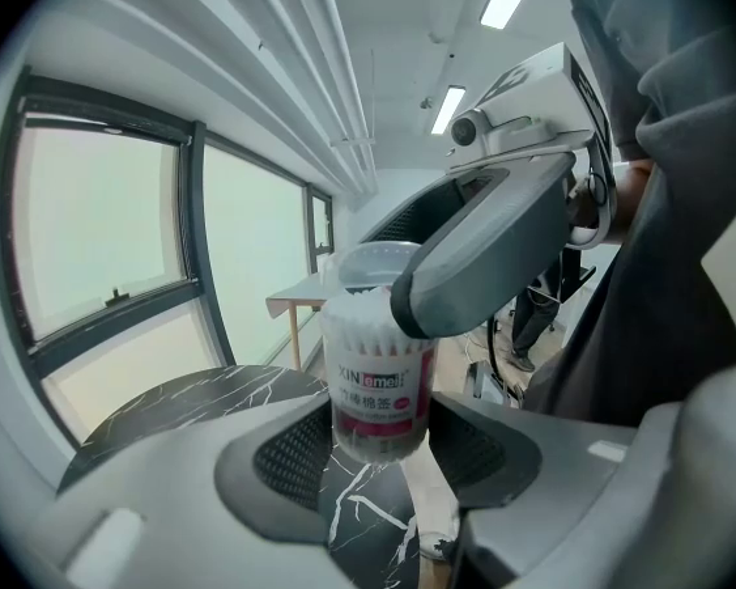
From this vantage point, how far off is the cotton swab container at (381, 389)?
0.2 ft
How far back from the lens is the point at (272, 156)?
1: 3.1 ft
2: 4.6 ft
2
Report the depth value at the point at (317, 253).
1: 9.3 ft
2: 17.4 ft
1
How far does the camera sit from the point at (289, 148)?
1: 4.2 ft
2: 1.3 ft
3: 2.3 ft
1
